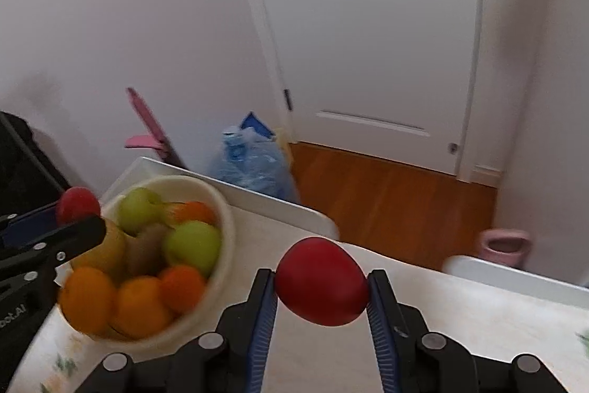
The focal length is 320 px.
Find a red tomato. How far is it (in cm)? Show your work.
Position in the image: (319, 282)
Opposite edges: (285, 253), (358, 315)
Apparent span = sqrt((358 - 285)**2 + (315 - 253)**2) = 96 px
Real span ~ 3.6 cm
Depth = focal length * real span / apparent span = 320 * 3.6 / 96 = 12.0 cm
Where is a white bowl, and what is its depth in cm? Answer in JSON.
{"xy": [176, 189], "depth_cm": 33.5}
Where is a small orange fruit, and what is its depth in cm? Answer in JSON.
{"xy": [140, 315], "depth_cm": 21.6}
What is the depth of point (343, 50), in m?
1.06
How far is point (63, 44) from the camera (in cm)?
51.2
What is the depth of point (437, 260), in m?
1.05
